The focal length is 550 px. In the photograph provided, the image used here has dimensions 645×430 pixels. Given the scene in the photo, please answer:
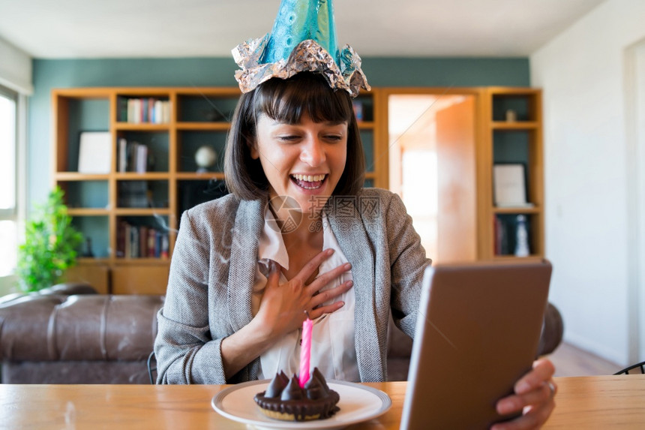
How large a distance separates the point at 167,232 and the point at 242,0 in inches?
33.8

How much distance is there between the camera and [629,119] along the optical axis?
10.00 feet

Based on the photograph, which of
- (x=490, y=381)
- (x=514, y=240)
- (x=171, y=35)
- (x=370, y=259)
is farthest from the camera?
(x=514, y=240)

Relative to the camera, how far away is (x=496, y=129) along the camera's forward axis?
454 cm

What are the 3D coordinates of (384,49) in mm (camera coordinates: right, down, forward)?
(434, -1159, 3859)

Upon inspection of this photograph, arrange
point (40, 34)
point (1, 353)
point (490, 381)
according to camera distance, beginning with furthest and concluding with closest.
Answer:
point (40, 34)
point (1, 353)
point (490, 381)

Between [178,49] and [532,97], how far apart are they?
2.81 metres

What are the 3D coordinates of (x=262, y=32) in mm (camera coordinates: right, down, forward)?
(-117, -356, 1074)

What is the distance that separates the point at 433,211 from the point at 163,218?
1082 mm

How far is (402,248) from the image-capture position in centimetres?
97

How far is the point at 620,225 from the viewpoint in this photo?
310 centimetres

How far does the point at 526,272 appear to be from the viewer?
1.43ft

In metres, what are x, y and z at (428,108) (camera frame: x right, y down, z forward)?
(0.15, -0.15, 0.76)

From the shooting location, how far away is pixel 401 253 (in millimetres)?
976

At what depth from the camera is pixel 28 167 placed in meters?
4.71

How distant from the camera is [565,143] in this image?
335 centimetres

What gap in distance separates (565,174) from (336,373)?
300 centimetres

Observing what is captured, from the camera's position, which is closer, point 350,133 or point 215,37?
point 350,133

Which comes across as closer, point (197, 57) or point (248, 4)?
point (248, 4)

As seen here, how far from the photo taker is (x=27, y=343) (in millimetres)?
1451

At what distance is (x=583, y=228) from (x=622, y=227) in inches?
9.3

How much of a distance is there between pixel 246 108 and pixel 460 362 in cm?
62
